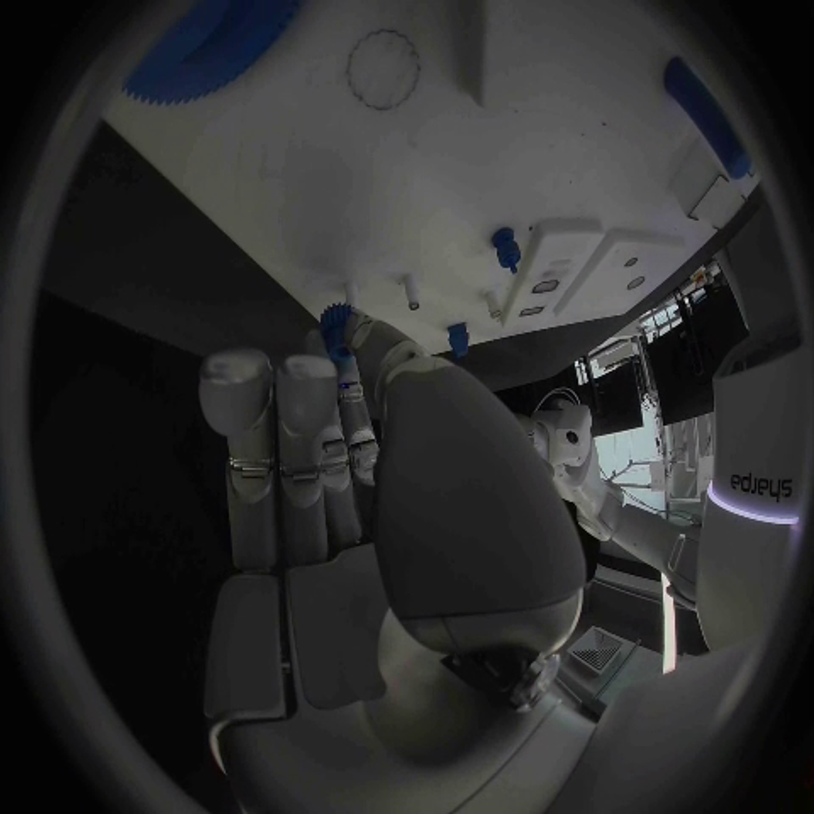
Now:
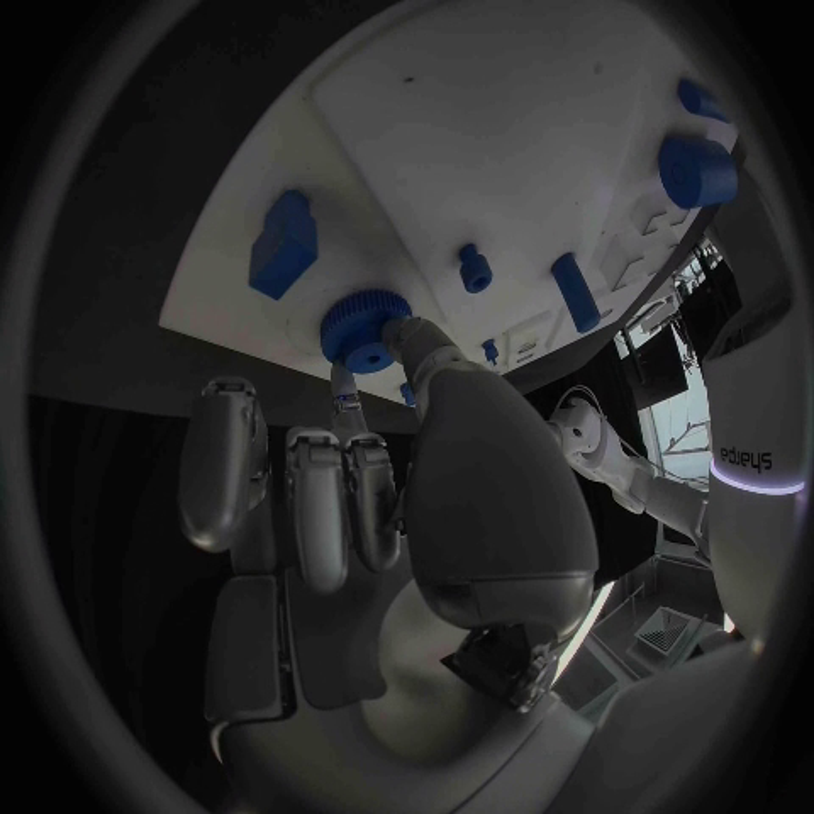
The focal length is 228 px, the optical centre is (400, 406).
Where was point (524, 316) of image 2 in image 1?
[571, 204]
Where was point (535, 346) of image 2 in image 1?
[552, 292]
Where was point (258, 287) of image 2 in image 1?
moved
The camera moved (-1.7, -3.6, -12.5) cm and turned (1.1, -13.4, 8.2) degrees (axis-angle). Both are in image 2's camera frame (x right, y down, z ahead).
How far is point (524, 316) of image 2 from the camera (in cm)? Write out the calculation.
Same point in image 1: (571, 204)
Lens distortion: too large to triangulate
Depth by eye ≈ 19.1 cm
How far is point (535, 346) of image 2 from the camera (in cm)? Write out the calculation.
Same point in image 1: (552, 292)
Lens distortion: too large to triangulate
Depth by eye ≈ 25.4 cm
